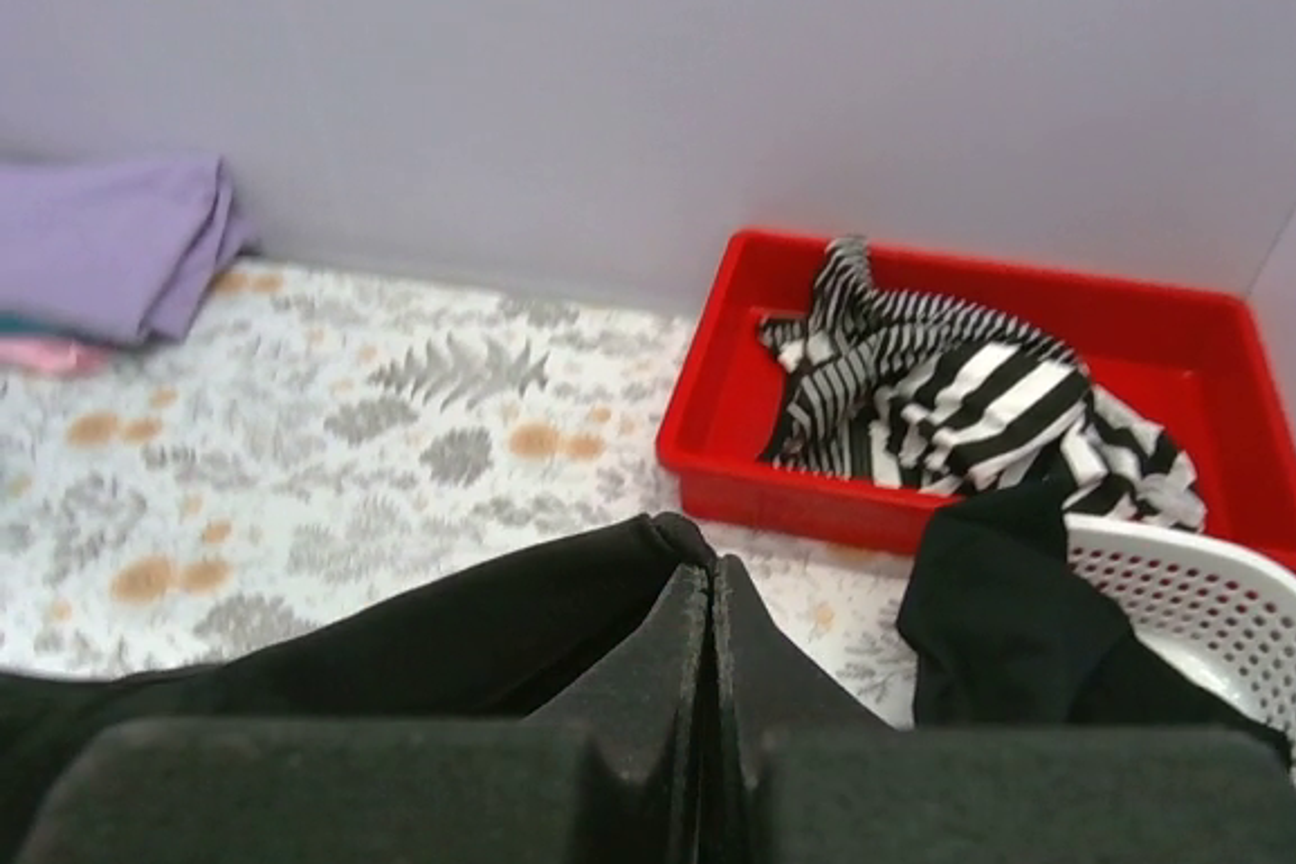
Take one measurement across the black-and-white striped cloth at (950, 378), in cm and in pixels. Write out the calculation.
True span ~ 31.2 cm
Edges: (761, 342), (1140, 416)
Span in the image = sqrt((1140 - 761)**2 + (416 - 342)**2) = 386 px
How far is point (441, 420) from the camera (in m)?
0.72
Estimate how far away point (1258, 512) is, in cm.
61.3
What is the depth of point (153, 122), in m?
0.82
